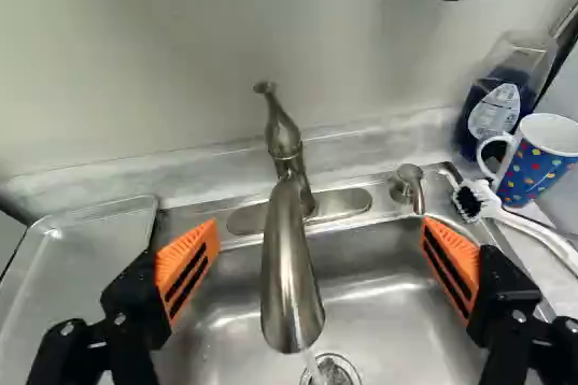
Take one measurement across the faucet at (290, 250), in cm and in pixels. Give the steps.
True span ≈ 24.2 cm
Endpoints: (287, 114), (293, 352)
Span in the image = √((293 − 287)² + (352 − 114)²) = 238 px
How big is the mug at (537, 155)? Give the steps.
True span ≈ 9.6 cm
Endpoints: (517, 127), (555, 181)
Span in the image = √((555 − 517)² + (181 − 127)²) = 66 px
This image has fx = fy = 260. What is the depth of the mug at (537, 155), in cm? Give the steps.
Depth = focal length × true span / span in the image = 260 × 9.6 / 66 = 37.8 cm
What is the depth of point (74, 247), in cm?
43.4
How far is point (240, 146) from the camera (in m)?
0.454
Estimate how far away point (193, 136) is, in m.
0.437
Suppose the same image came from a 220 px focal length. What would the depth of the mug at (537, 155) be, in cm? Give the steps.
Depth = focal length × true span / span in the image = 220 × 9.6 / 66 = 32.0 cm
